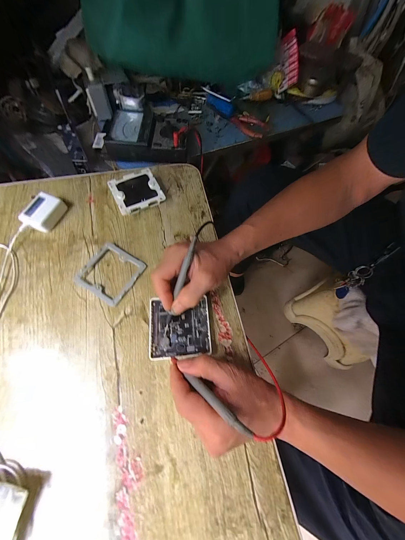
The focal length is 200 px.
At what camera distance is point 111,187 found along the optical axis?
0.369 meters

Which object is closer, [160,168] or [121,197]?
[121,197]

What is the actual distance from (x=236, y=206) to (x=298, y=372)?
685mm

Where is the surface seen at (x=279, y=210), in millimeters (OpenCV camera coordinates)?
(117, -90, 309)

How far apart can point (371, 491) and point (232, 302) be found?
24.1 centimetres

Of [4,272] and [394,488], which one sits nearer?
[394,488]

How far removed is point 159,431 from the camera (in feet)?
0.853

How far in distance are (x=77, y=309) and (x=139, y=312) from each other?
95 mm

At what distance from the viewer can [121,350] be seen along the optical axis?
29.3 cm

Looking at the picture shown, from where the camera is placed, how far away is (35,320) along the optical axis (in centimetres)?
30.4

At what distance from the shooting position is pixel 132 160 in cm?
43.7

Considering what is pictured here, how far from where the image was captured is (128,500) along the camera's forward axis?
23.3cm

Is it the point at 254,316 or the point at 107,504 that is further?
the point at 254,316

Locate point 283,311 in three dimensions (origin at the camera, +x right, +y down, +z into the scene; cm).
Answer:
(32.9, 17.1, 82.6)

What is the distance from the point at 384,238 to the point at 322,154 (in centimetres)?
62.3

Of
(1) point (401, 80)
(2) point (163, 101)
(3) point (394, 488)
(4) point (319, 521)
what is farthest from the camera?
(1) point (401, 80)

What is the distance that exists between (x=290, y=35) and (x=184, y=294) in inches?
31.75

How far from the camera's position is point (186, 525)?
0.747 ft

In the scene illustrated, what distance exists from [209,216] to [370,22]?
1024mm

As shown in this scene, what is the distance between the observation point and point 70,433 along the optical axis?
0.259 meters

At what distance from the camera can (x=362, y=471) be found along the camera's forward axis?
0.654 ft

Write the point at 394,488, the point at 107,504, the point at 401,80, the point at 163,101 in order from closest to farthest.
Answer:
1. the point at 394,488
2. the point at 107,504
3. the point at 163,101
4. the point at 401,80

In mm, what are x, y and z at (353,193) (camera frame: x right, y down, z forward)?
(229, -116, 308)
